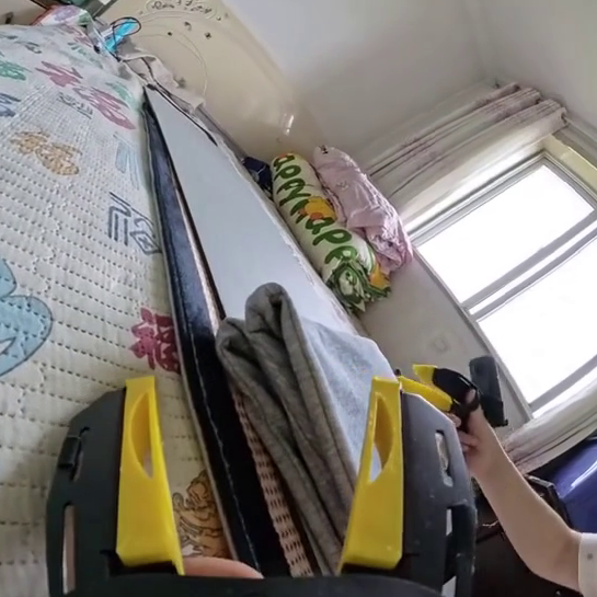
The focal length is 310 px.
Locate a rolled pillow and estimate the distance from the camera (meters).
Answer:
(319, 231), 1.791 meters

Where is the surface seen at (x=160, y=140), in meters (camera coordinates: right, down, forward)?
(-0.273, -0.343, 0.573)

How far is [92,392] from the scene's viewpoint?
0.135 metres

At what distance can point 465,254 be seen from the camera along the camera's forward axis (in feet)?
7.607

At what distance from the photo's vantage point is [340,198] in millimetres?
1911

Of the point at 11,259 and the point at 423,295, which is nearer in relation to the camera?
the point at 11,259

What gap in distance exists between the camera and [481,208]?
2411mm

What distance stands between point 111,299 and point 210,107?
92.60 inches

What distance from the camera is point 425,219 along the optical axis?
2458 millimetres

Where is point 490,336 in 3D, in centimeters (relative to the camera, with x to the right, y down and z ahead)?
(135.8, 20.7, 195.8)

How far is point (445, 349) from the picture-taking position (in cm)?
187.3

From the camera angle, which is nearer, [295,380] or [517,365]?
[295,380]

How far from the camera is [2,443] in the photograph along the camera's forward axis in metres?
0.077

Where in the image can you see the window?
[543,271]

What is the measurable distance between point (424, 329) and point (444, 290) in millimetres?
305

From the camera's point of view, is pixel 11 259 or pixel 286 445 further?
pixel 286 445

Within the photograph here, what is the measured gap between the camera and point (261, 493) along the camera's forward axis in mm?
183

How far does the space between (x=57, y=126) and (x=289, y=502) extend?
18.25 inches

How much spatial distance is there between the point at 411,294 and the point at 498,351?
0.736 m
